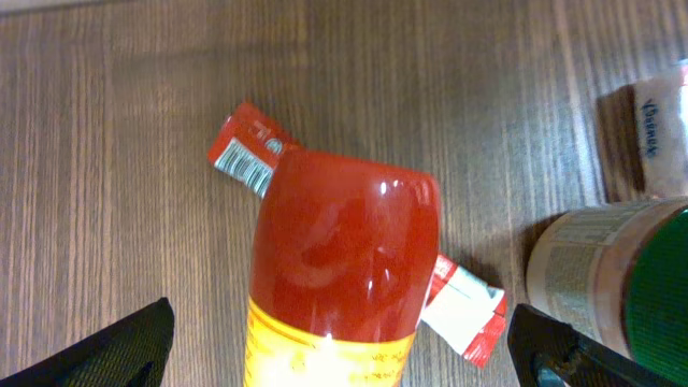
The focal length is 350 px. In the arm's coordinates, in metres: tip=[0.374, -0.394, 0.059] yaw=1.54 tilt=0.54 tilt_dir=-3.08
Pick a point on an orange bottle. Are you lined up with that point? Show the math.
Orange bottle: at (347, 231)
Going straight down, the gripper lands at: (349, 284)
Gap right in the image ~ 0.002 m
Gap up in the image ~ 0.024 m
Image right, in the arm's axes = (cos(yaw), sin(yaw)) = (cos(1.54), sin(1.54)) = (0.031, 1.000)
Image up, in the arm's axes = (-sin(yaw), cos(yaw)) = (-1.000, 0.031)
Move = gap right * image right + gap up * image up = 0.002 * (0.031, 1.000) + 0.024 * (-1.000, 0.031) = (-0.024, 0.003) m
Target = tip + move = (0.374, -0.394) + (-0.024, 0.003) = (0.350, -0.391) m
Length of the move = sqrt((-0.024)**2 + 0.003**2) = 0.024 m
Lined up (within 0.02 m)? 0.024 >= 0.02, so no
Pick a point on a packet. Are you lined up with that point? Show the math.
Packet: at (464, 311)
Going straight down, the gripper lands at: (349, 284)
Gap right in the image ~ 0.048 m
Gap up in the image ~ -0.009 m
Image right, in the arm's axes = (cos(yaw), sin(yaw)) = (cos(1.54), sin(1.54)) = (0.031, 1.000)
Image up, in the arm's axes = (-sin(yaw), cos(yaw)) = (-1.000, 0.031)
Move = gap right * image right + gap up * image up = 0.048 * (0.031, 1.000) + (-0.009) * (-1.000, 0.031) = (0.010, 0.048) m
Target = tip + move = (0.374, -0.394) + (0.010, 0.048) = (0.384, -0.346) m
Length of the move = sqrt(0.010**2 + 0.048**2) = 0.049 m
Lined up (within 0.02 m)? 0.049 >= 0.02, so no
